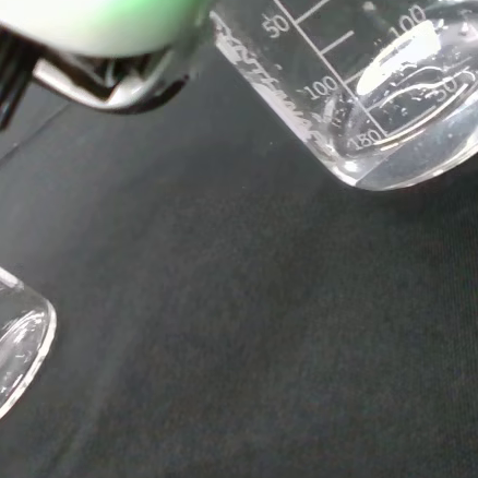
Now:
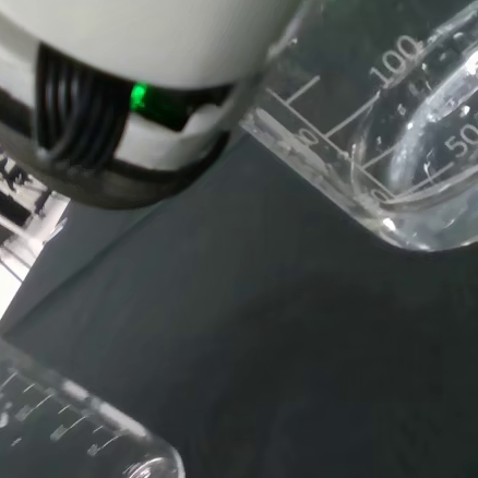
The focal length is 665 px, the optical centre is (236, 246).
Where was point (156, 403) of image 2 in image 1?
[47, 282]
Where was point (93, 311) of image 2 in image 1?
out of view
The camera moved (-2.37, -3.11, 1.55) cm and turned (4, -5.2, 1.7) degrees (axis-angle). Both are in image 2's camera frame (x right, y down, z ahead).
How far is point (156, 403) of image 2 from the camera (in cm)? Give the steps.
Match in image 1: (47, 282)
Lens distortion: small
Without the rotation = (47, 282) rotated by (-4, 5.2, -1.7) degrees = (112, 332)
Shift in y = 332 - 403 = -71 px
Pixels from centre = 332 - 246 = 86 px
Depth = (focal length * move down - pixels from centre * move ahead) / shift = (665 * (-3.11) - 86 * 1.55) / (-71) = (-2068.15 - 133.3) / (-71) = -2201.45 / (-71) = 31.0 cm
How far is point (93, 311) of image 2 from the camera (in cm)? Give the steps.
Match in image 1: out of view, so can't triangulate
Estimated depth ~ 48.1 cm
